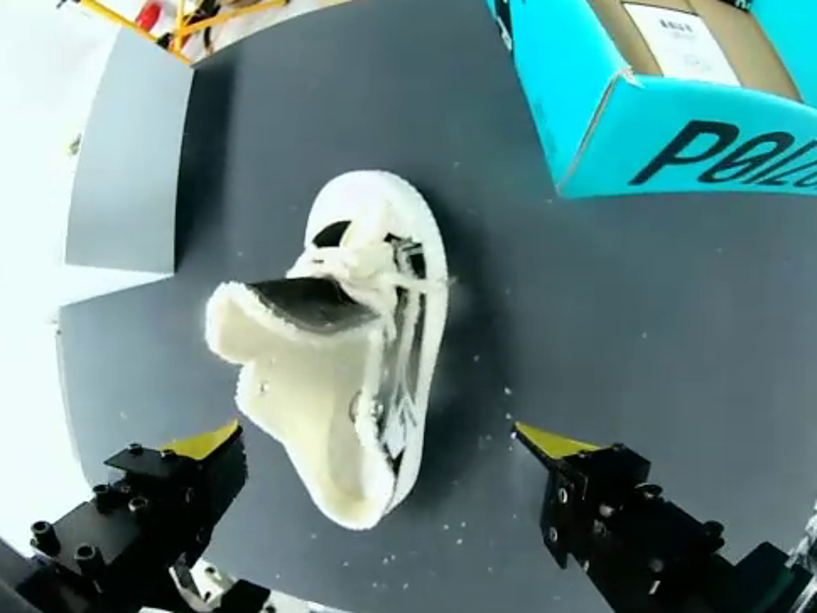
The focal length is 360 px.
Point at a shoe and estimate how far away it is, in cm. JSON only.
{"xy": [346, 335], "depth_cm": 15.6}
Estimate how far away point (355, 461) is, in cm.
24.4
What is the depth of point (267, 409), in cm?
20.5
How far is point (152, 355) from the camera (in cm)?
36.5
